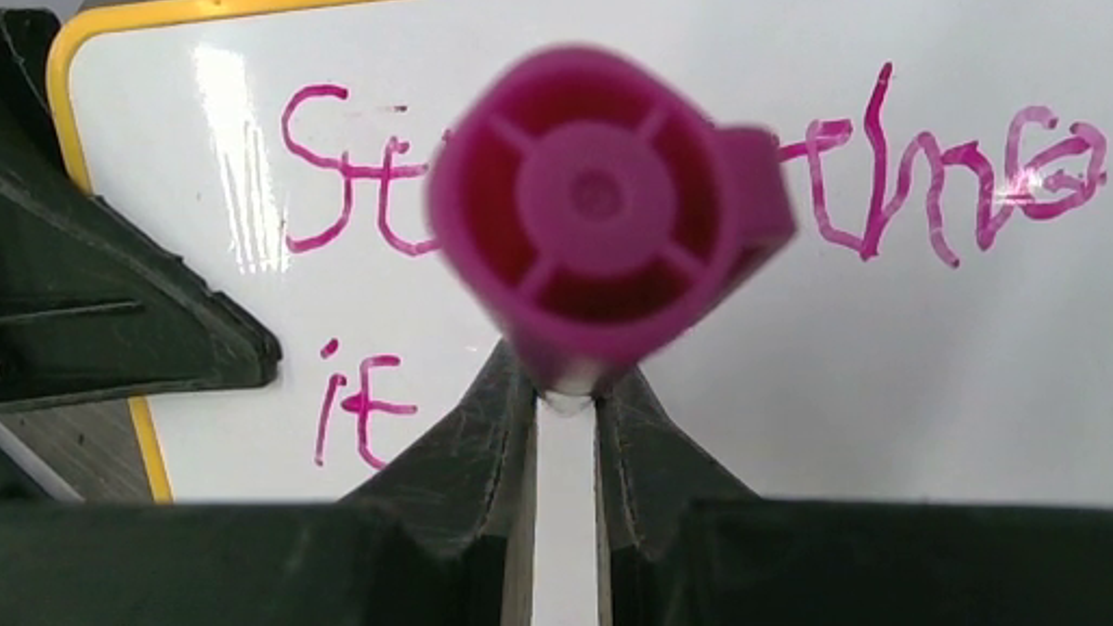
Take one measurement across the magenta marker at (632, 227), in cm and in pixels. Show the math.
True span ≈ 2.1 cm
Edge pixels: (516, 68), (699, 318)
Span in pixels = √((699 - 516)² + (318 - 68)²) = 310 px
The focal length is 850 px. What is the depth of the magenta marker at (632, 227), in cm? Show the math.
Depth = focal length · true span / span in pixels = 850 · 2.1 / 310 = 5.8 cm
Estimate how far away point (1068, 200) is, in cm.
15.6
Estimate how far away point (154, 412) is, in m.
0.23
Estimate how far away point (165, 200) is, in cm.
21.1
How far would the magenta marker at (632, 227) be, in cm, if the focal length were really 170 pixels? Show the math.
Depth = focal length · true span / span in pixels = 170 · 2.1 / 310 = 1.2 cm
